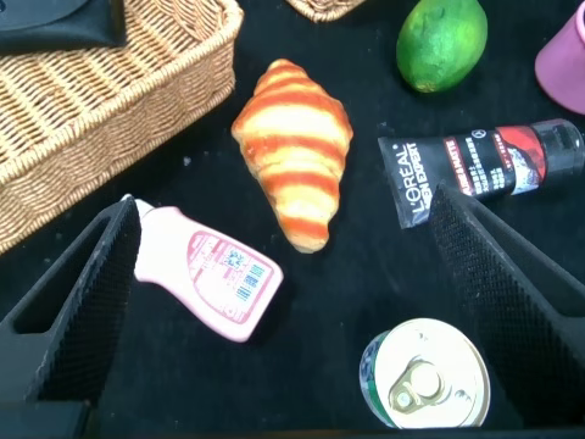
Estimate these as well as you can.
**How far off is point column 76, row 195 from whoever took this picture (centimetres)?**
approximately 25.4 centimetres

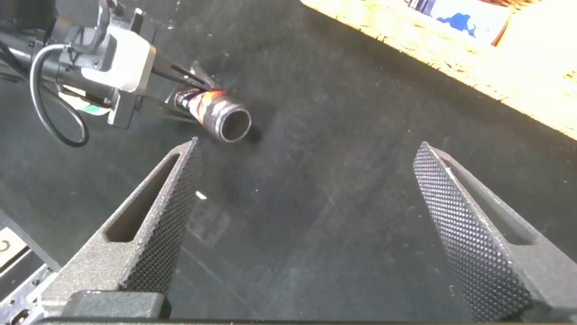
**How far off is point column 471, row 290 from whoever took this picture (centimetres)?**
approximately 9.1 centimetres

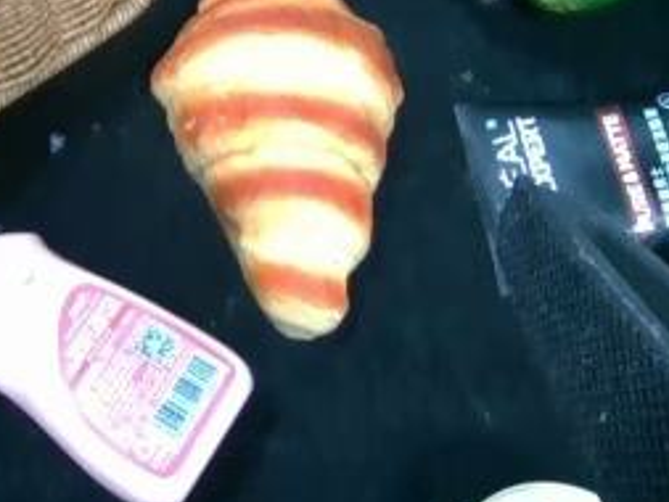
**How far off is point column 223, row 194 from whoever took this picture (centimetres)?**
approximately 28.2 centimetres

